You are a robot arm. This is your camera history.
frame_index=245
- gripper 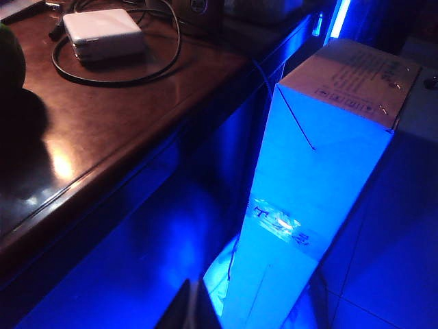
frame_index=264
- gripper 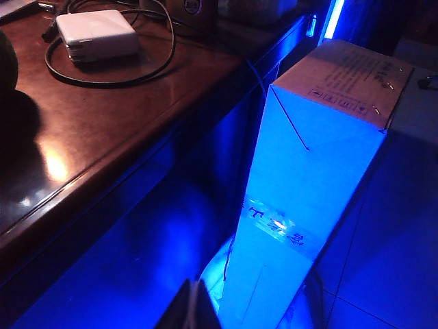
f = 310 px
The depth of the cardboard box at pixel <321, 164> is thirty-two centimetres.
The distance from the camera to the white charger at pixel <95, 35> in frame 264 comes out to thirty-six centimetres.
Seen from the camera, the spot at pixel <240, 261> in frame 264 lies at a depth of fifty-one centimetres.
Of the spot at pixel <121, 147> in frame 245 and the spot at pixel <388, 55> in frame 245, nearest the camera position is the spot at pixel <121, 147> in frame 245.
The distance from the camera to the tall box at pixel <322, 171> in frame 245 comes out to thirty-three centimetres.
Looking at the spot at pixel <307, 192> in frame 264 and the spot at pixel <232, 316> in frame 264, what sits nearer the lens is the spot at pixel <307, 192> in frame 264.
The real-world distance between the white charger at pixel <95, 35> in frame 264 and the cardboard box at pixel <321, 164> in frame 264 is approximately twenty-nine centimetres.
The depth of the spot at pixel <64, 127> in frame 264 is twenty-eight centimetres.
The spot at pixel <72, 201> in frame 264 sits twenty-three centimetres from the camera.
